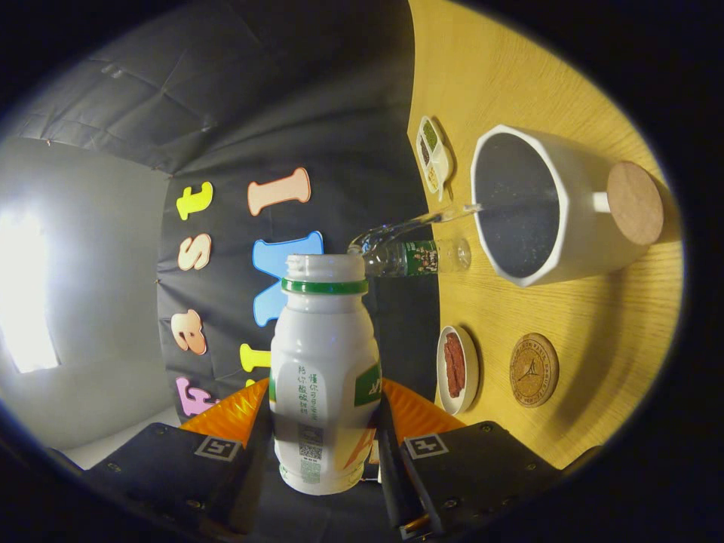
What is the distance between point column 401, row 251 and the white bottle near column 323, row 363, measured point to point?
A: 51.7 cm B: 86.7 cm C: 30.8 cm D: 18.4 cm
C

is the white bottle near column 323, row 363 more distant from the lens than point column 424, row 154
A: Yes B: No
B

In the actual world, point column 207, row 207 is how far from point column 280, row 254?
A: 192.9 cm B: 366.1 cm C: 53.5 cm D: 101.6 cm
C

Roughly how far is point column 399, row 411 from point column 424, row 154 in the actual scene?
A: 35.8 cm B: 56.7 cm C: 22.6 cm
B

